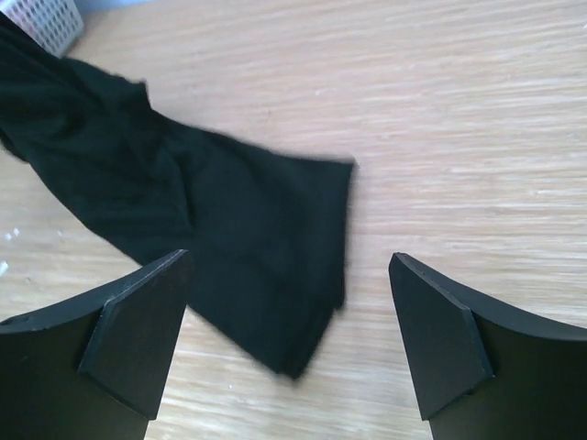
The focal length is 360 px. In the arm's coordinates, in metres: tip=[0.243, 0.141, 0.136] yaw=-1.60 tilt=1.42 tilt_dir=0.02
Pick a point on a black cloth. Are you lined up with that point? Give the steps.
Black cloth: pixel (160, 185)
Where the gripper would land if lowered straight down: (343, 333)
Error right in the picture ≈ -0.172 m
Error up in the picture ≈ 0.150 m
Picture right, in the arm's axes = (cos(yaw), sin(yaw)) = (cos(-1.60), sin(-1.60)) = (-0.029, -1.000)
Picture up, in the arm's axes = (-sin(yaw), cos(yaw)) = (1.000, -0.029)
Move = error right * picture right + error up * picture up = -0.172 * (-0.029, -1.000) + 0.150 * (1.000, -0.029) = (0.155, 0.168) m
Target = tip + move = (0.243, 0.141) + (0.155, 0.168) = (0.398, 0.309) m
Length of the move = sqrt(0.155^2 + 0.168^2) = 0.229 m
Lined up (within 0.02 m)? 0.229 >= 0.02, so no
